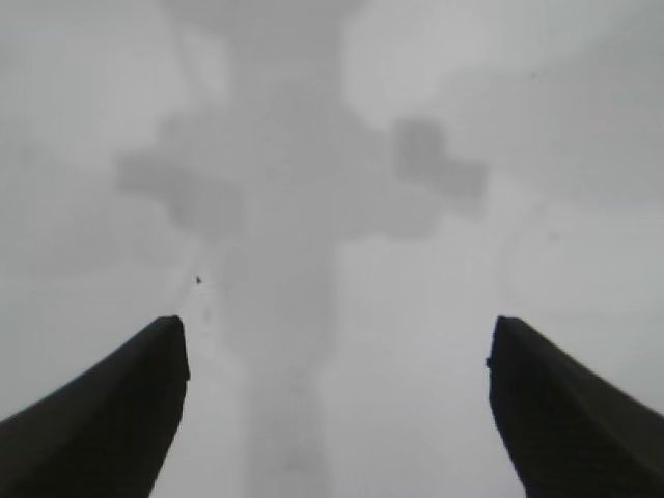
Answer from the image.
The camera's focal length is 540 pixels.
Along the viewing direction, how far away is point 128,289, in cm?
29.0 centimeters, roughly.

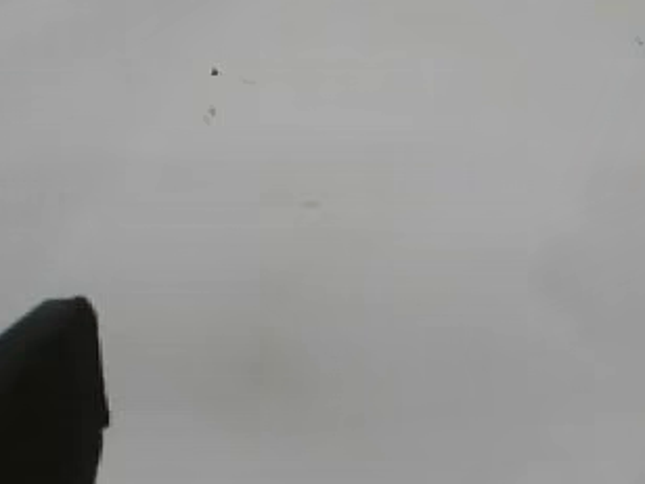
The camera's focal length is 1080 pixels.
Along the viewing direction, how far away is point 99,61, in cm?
44.2 centimeters, roughly.

